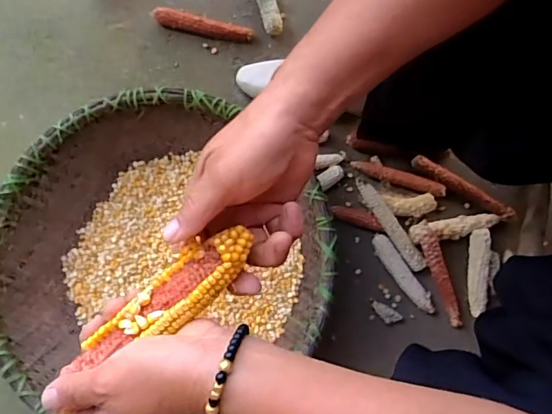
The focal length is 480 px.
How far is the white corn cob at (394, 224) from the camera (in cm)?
78.5
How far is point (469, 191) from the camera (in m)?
0.800
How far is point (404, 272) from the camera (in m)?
0.783
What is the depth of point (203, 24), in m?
0.859
